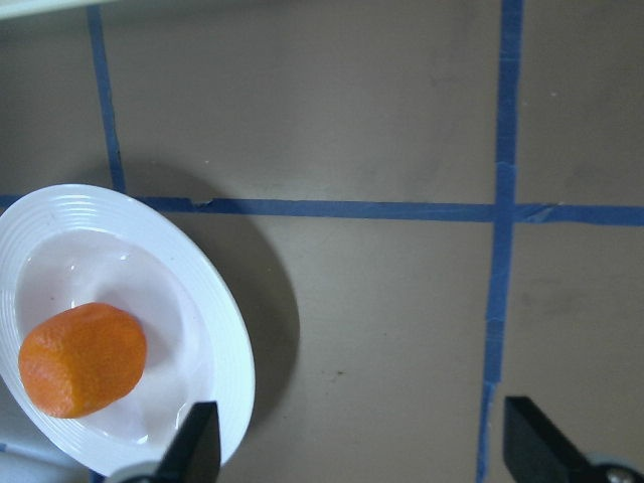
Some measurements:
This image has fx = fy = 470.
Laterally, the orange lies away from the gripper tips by 161 millimeters to the left.
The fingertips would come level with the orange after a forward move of 124 millimeters.
